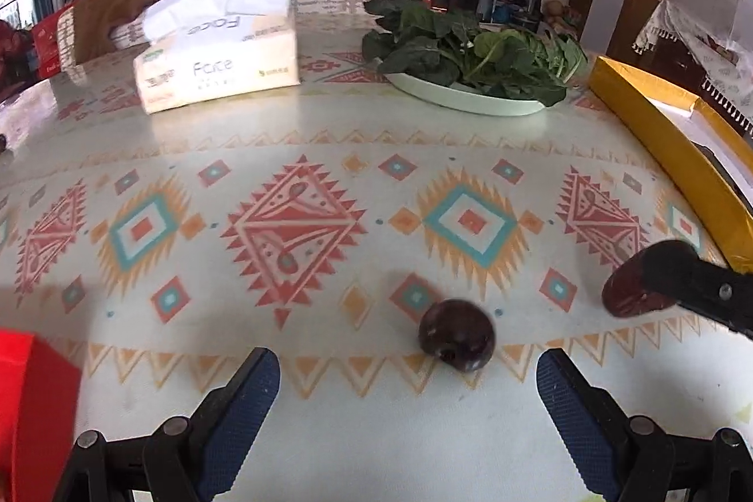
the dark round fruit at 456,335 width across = 2.9 cm
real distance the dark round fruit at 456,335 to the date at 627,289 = 8.0 cm
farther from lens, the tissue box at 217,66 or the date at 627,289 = The tissue box
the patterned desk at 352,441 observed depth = 11.0 cm
